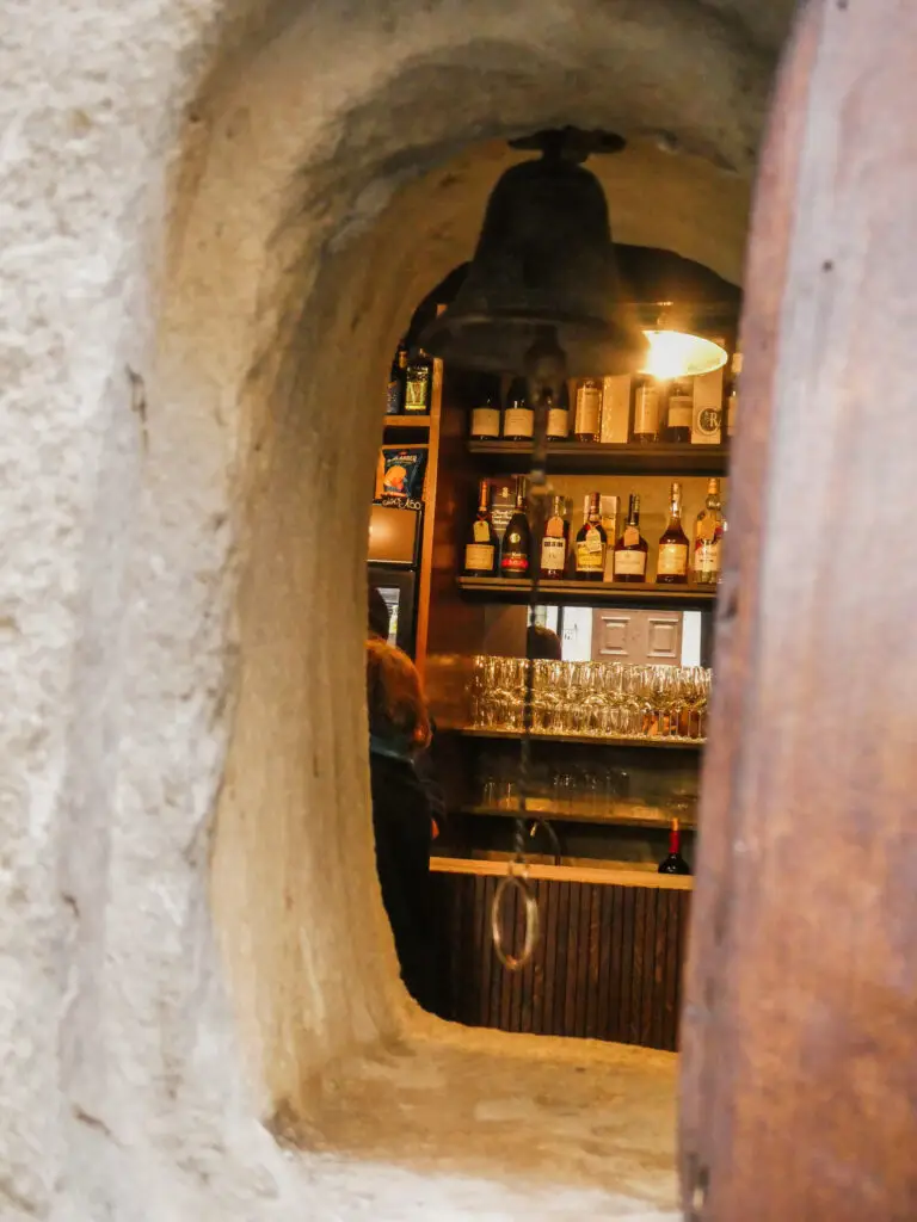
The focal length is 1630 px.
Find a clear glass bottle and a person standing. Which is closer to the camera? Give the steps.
Clear glass bottle: at (672, 545), depth ~ 495.1 cm
Person standing: at (400, 813), depth ~ 363.9 cm
Compare the depths: 363.9 < 495.1
Closer to the camera: person standing
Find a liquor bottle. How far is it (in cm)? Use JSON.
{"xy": [709, 538], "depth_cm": 490.9}
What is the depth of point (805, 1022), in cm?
162.3
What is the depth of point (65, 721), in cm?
194.6
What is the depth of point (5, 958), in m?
1.938
